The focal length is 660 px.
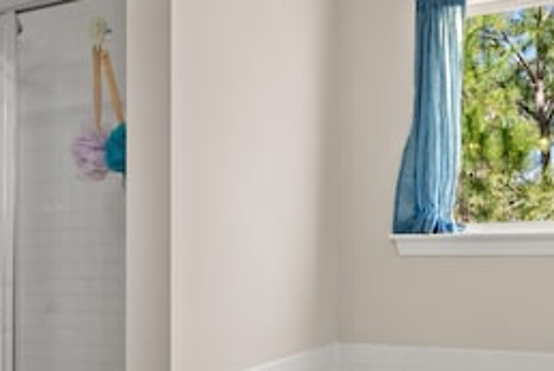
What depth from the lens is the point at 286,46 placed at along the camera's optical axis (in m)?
2.23

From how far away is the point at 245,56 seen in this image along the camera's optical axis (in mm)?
1971

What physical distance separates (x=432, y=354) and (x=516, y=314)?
13.2 inches

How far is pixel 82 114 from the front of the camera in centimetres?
246

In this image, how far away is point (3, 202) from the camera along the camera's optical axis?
232 cm

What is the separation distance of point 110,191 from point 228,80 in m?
0.77

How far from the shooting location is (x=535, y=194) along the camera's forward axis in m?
2.34

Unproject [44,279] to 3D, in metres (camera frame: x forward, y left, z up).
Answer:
(2.39, 0.84, -0.35)

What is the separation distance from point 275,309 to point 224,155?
0.54 metres

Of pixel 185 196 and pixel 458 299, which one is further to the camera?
pixel 458 299

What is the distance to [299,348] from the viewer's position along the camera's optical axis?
2.19 m

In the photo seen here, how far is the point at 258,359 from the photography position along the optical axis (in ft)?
6.32

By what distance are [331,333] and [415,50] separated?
1109 millimetres

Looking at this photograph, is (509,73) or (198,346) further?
(509,73)

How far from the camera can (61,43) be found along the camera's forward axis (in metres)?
2.39

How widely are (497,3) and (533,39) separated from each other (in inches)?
7.5

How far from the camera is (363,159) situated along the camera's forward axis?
2.55 m

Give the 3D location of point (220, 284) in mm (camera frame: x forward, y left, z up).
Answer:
(1749, 150, -269)

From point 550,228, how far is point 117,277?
5.11 feet

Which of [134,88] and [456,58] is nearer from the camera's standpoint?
[134,88]

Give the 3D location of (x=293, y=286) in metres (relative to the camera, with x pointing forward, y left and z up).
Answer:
(2.17, -0.06, -0.34)
